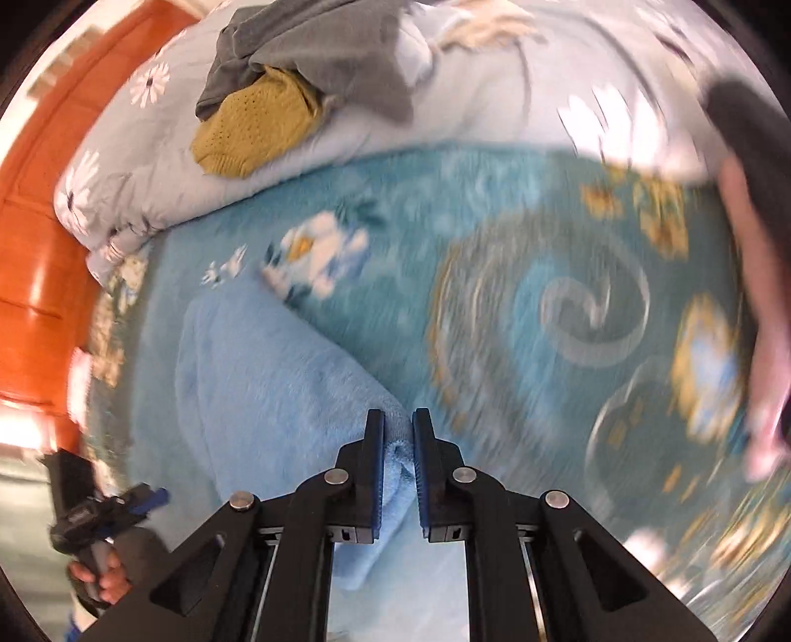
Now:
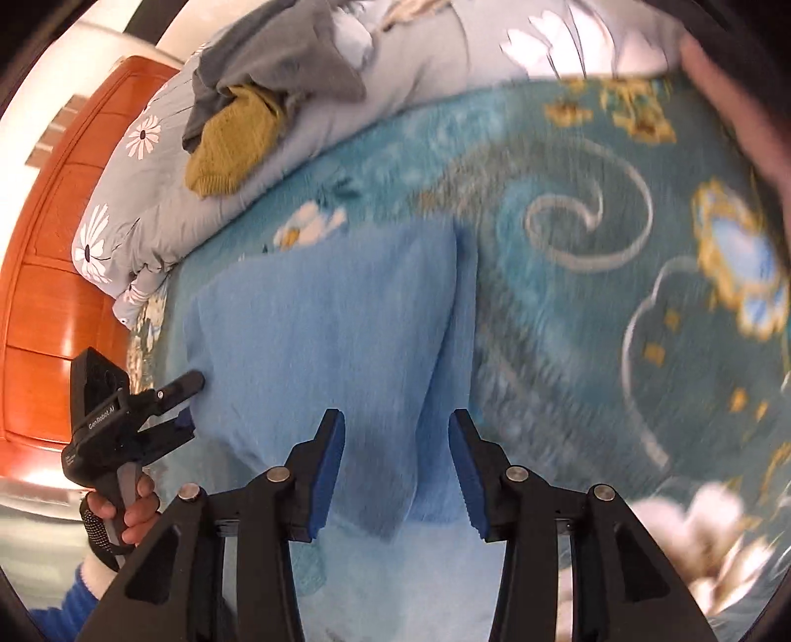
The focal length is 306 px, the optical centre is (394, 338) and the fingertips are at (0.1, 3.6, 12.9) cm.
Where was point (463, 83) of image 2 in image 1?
[513, 136]
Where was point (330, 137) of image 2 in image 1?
[362, 149]
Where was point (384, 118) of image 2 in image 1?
[424, 147]
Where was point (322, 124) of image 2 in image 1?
[358, 135]
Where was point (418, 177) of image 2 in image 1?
[450, 224]
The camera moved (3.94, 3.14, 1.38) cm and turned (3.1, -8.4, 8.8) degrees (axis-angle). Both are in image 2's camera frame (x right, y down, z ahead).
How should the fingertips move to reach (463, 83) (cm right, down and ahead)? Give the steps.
In image 1: (513, 136)
Lens distortion: significant, but it mostly cancels in the depth
Corrected for the turn = (513, 136) rotated by (-3.1, 8.4, -8.8) degrees = (529, 128)
Parallax in x = 529 - 463 = 66 px
Pixels from centre = 529 - 394 = 135 px
Depth = (focal length * move right - pixels from centre * move ahead) / parallax = (306 * 3.94 - 135 * 1.38) / 66 = (1205.64 - 186.3) / 66 = 1019.34 / 66 = 15.4 cm
Right of the camera: about 4.9 cm
Down from the camera: about -17.9 cm
From the fingertips = (right, down, depth) - fingertips = (4.9, -17.9, 15.4) - (0.1, 3.6, 12.9) = (4.8, -21.5, 2.5) cm
Between the fingers? no
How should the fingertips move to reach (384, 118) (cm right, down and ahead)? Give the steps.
In image 1: (424, 147)
Lens distortion: significant, but it mostly cancels in the depth
Corrected for the turn = (424, 147) rotated by (-3.1, 8.4, -8.8) degrees = (440, 160)
Parallax in x = 440 - 384 = 56 px
Pixels from centre = 440 - 394 = 46 px
Depth = (focal length * move right - pixels from centre * move ahead) / parallax = (306 * 3.94 - 46 * 1.38) / 56 = (1205.64 - 63.48) / 56 = 1142.16 / 56 = 20.4 cm
Right of the camera: about -0.8 cm
Down from the camera: about -18.1 cm
From the fingertips = (right, down, depth) - fingertips = (-0.8, -18.1, 20.4) - (0.1, 3.6, 12.9) = (-0.9, -21.7, 7.5) cm
Between the fingers? no
